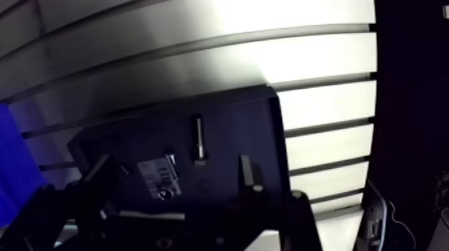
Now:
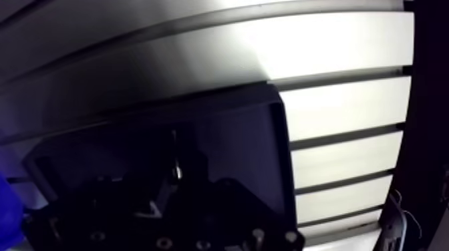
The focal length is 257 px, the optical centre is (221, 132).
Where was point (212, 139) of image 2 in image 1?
[226, 127]
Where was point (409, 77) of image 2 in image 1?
[374, 81]
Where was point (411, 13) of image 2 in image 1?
[374, 33]
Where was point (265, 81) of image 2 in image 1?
[265, 84]
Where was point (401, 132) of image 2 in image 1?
[371, 125]
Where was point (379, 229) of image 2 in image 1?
[361, 211]
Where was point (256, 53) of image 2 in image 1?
[259, 64]
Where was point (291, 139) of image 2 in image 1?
[285, 128]
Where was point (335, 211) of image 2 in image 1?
[322, 192]
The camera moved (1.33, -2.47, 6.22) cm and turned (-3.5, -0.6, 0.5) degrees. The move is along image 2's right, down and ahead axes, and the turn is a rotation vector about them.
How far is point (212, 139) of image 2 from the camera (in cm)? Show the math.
Same point in image 1: (226, 127)
Lens distortion: small
Without the rotation = (226, 127) rotated by (3.5, 0.6, -0.5) degrees = (229, 111)
Disparity in y = 111 − 139 = -28 px
Pixels from centre = 111 − 132 = -21 px
Depth = (focal length × move down − pixels from centre × move ahead) / disparity = (257 × (-2.47) − (-21) × 6.22) / (-28) = (-634.79 − (-130.62)) / (-28) = -504.17 / (-28) = 18.0 cm
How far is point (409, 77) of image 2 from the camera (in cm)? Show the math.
Same point in image 1: (374, 81)
Lens distortion: too large to triangulate
Depth ≈ 15.7 cm
